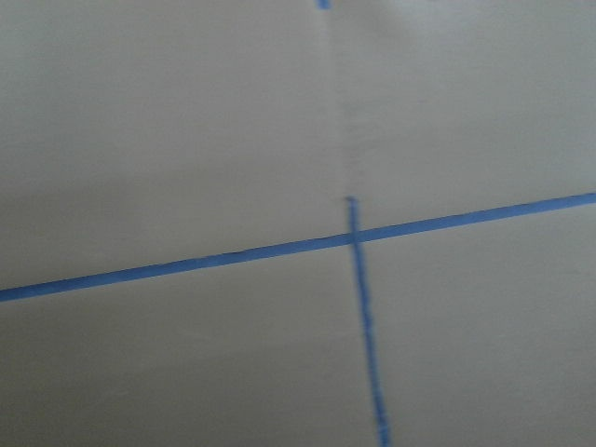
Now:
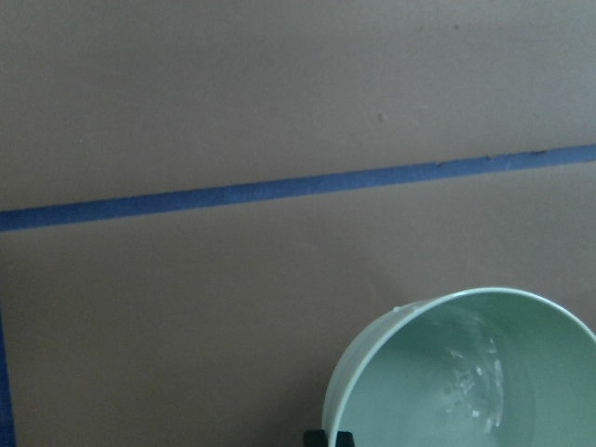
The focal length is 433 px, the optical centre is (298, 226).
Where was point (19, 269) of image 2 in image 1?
out of view
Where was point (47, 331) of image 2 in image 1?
out of view
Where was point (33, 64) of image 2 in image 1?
out of view
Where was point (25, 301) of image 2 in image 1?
out of view
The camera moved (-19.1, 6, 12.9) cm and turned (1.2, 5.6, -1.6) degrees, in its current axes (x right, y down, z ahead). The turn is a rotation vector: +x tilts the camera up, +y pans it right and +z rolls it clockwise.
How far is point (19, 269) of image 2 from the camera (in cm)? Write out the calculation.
In image 1: out of view, so can't triangulate
Depth by eye: about 21.0 cm
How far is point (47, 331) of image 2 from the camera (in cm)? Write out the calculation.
In image 1: out of view, so can't triangulate
Depth by eye: about 21.0 cm
